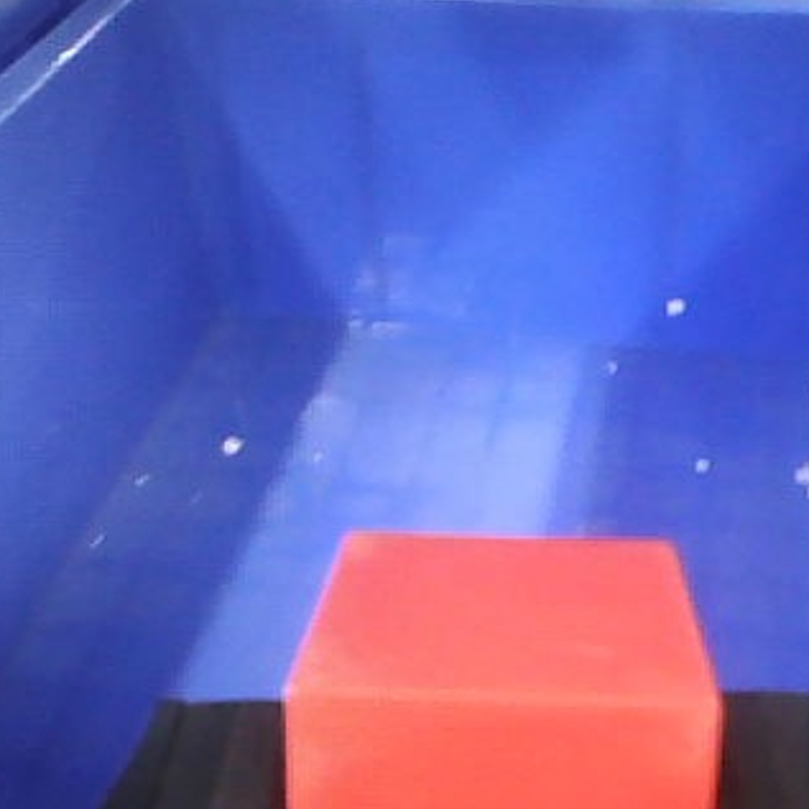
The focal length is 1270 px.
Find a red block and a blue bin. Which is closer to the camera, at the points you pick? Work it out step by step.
Red block: pixel (504, 710), depth: about 10.0 cm
Blue bin: pixel (271, 271), depth: about 60.7 cm
Comparison: 10.0 < 60.7
Answer: red block
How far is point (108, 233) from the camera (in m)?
0.506
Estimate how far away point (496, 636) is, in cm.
10.7
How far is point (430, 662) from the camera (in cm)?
10.3
